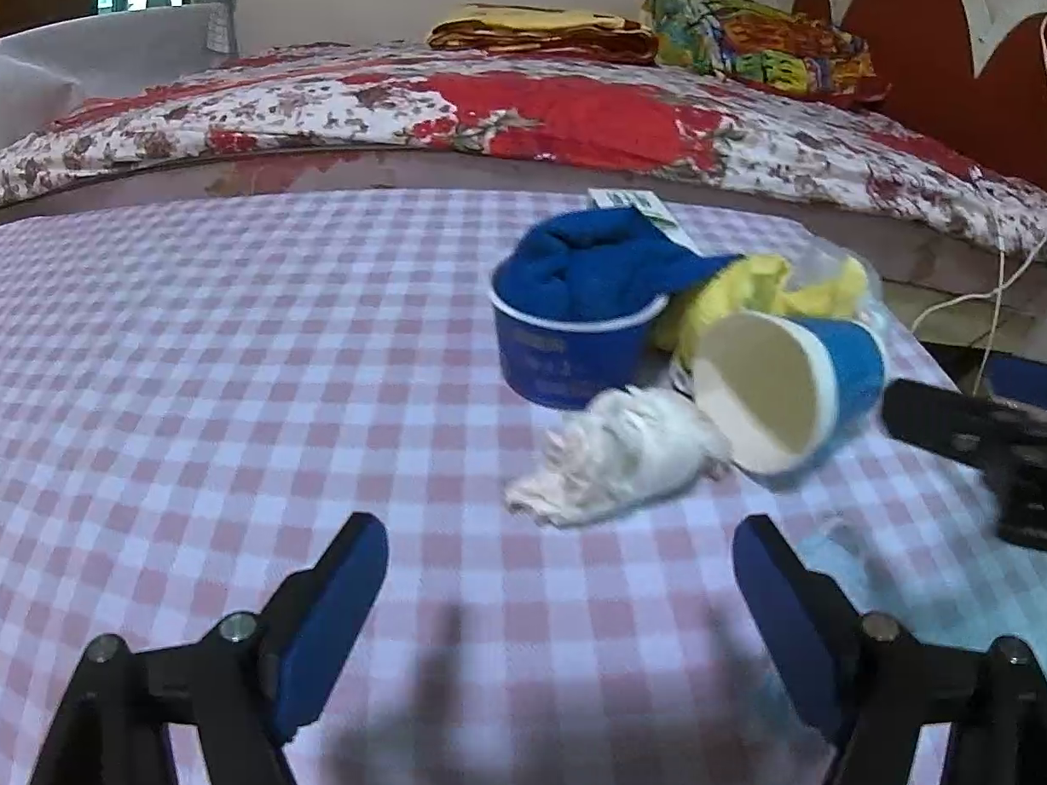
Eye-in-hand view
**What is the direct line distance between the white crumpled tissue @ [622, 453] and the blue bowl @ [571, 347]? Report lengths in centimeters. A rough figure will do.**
6 centimeters

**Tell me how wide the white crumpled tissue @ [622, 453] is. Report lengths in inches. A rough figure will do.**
2 inches

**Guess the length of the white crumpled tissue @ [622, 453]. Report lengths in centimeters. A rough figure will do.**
9 centimeters

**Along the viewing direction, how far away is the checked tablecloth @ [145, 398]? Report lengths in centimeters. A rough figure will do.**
22 centimeters

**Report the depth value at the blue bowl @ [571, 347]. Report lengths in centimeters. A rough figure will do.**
22 centimeters

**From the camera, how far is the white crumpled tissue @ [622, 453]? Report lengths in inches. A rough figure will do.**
7 inches

